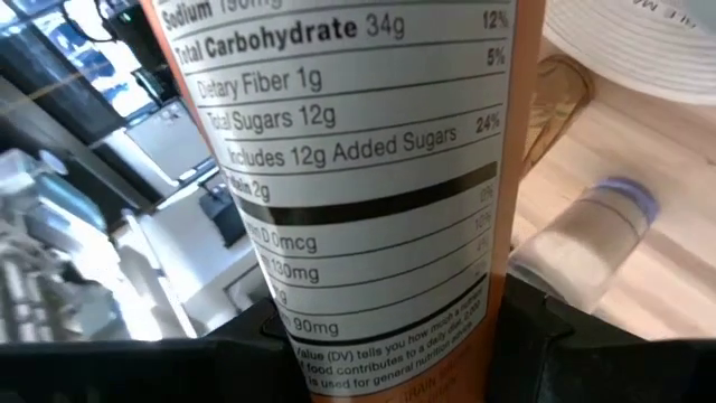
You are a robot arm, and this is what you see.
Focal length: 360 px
For this image, determine the depth of the narrow nutrition panel at pixel 380,281. Measure in centimeters. Digits only.
5
Give me the range from the camera to the surface at 109,116. Measure in centimeters. Digits only.
317
Let me know the depth of the surface at 25,188. Measure in centimeters. Digits only.
300
Which is the closer of the two, the surface at 299,340 or the surface at 87,180?
surface at 299,340
